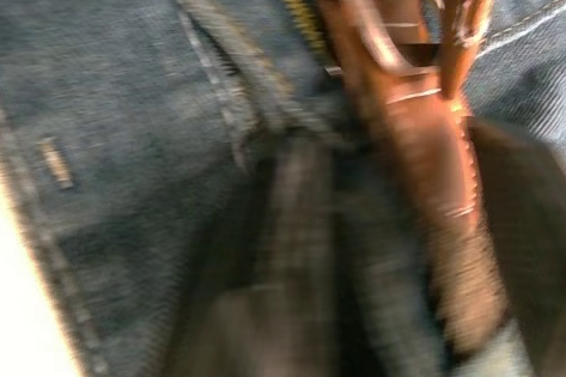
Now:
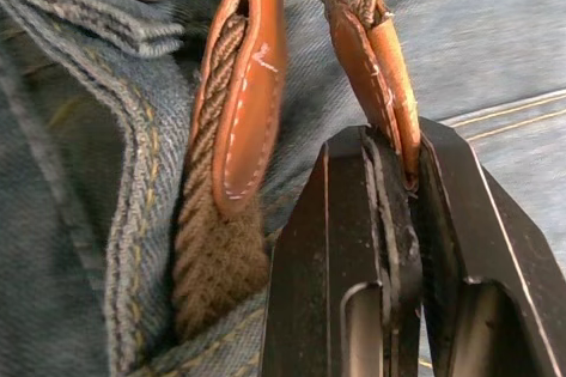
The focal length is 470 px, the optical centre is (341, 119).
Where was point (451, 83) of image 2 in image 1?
hidden
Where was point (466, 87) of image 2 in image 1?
hidden
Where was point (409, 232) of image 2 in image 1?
on the gripper
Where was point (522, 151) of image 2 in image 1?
out of view
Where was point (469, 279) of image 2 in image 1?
on the gripper
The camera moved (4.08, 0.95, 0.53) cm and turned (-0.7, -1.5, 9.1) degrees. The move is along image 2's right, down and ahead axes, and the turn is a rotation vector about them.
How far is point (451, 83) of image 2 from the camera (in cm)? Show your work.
Same point in image 1: hidden, so can't triangulate
Depth ≈ 16.0 cm
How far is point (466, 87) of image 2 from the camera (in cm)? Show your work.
Same point in image 1: hidden, so can't triangulate
Depth ≈ 16.2 cm
